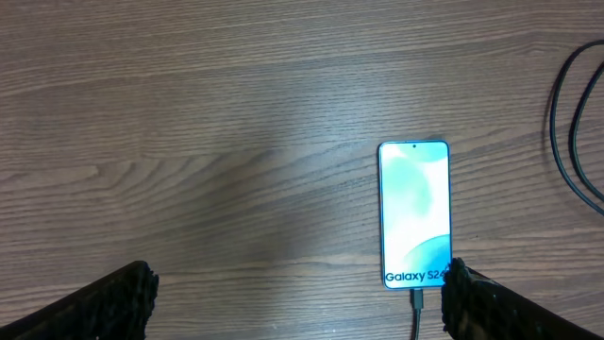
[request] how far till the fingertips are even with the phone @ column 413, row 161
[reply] About 0.226 m.
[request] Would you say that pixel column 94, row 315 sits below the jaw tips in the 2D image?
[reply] Yes.
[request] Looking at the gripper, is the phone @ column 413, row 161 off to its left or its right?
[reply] Right.
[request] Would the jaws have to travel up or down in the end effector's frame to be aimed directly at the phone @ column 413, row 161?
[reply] Down.
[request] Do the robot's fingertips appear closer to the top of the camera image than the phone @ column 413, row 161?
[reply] No.
